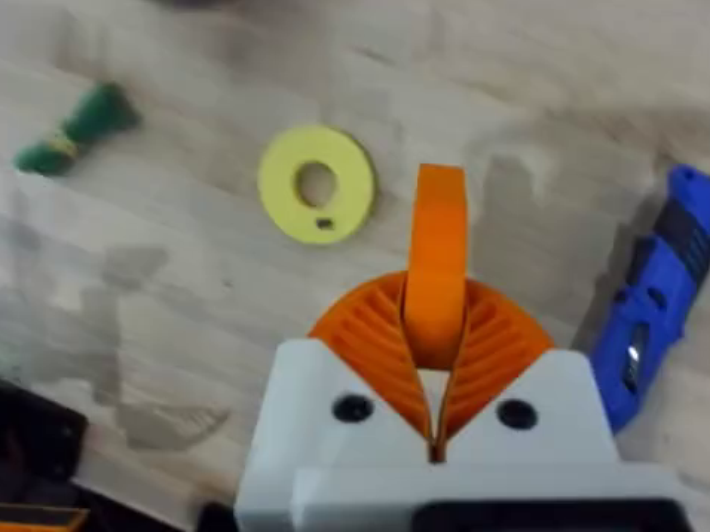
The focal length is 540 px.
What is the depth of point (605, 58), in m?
0.389
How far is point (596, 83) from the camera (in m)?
0.393
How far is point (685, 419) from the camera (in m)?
0.425
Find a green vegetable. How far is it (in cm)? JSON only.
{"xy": [77, 128], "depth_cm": 42.5}
